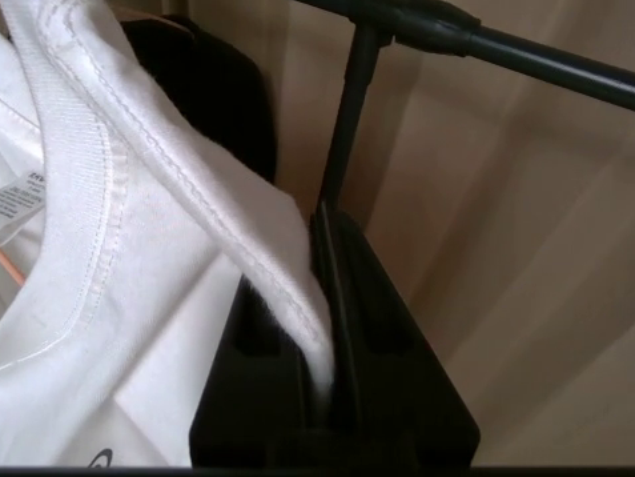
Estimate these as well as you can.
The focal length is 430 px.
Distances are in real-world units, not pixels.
**How far is the spot at [547, 113] away from the spot at [463, 344]?**
45.4 cm.

**Give an estimate of the distance between the spot at [553, 61] and the spot at [505, 199].**
35.4 cm.

**Which one is more distant from the lens: the spot at [417, 180] or the spot at [463, 344]?**
The spot at [463, 344].

**What is the direct line distance between the spot at [417, 180] and the spot at [535, 97]?**
19.4 cm.

